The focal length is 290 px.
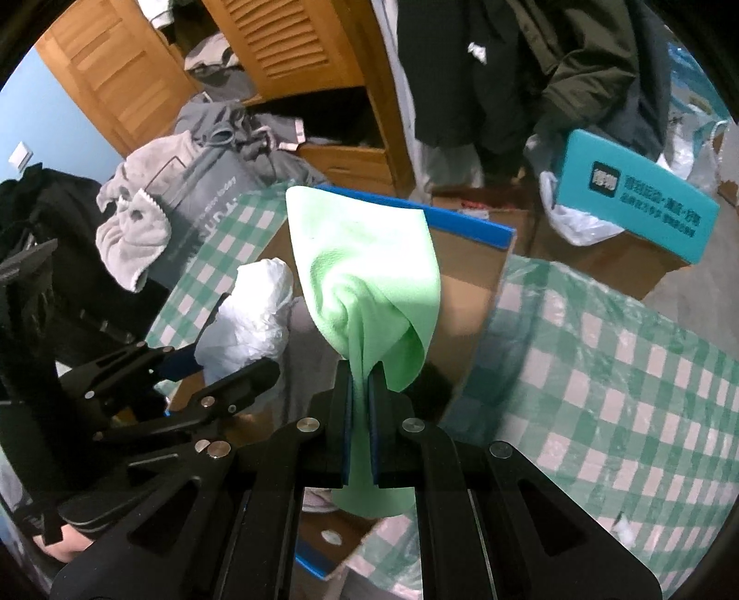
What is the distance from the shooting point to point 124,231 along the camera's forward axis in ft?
1.39

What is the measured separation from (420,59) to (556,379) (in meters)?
0.52

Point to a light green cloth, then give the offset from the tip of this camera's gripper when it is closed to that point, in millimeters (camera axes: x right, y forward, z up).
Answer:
(365,268), offset (2, 5, 51)

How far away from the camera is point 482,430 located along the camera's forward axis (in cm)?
23.1

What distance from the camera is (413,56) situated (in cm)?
35.5

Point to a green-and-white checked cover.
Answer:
(600,369)

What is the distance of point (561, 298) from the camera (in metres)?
0.25

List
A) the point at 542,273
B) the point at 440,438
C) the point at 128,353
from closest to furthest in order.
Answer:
the point at 440,438 < the point at 128,353 < the point at 542,273

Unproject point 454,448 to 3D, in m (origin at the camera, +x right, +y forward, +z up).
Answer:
(0.026, 0.066, -0.040)

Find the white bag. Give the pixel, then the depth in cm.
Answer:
(254, 309), 14.5 cm

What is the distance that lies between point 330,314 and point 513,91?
0.49 meters

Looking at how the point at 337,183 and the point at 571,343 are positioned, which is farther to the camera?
the point at 337,183

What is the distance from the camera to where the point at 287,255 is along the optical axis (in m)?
0.32

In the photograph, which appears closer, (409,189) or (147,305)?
(147,305)

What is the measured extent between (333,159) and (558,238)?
2.288 ft

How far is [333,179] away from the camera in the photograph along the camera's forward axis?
3.064 feet

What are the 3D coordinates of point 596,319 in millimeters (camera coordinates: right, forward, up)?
(267, 235, -23)

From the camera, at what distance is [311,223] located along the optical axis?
140 millimetres

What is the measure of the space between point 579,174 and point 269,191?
0.60m

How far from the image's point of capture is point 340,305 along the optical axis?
12.9cm
